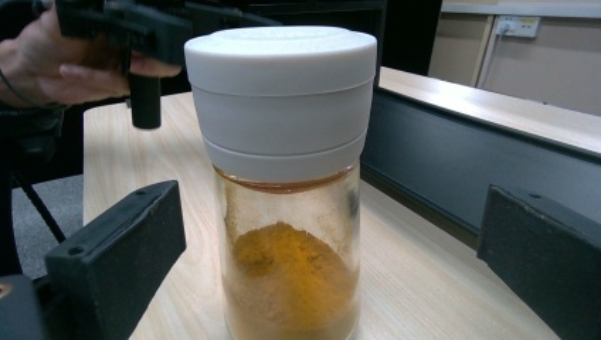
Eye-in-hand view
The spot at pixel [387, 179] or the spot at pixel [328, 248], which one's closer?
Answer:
the spot at pixel [328, 248]
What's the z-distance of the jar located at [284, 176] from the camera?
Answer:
97 mm
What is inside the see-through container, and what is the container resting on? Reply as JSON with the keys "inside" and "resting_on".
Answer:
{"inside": "orange-yellow powder", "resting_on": "light wood-look table"}
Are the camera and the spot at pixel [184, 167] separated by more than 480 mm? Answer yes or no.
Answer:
no
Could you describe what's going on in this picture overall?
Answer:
A clear jar with a white lid, partly filled with orange-yellow powder, stands on a light wood-look table between two black gripper jaws. At the upper left, a person's hand is near some black equipment. A dark partition runs behind the table on the right, and a wall with a white power outlet is visible in the background.
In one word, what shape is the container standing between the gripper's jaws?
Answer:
Cylindrical
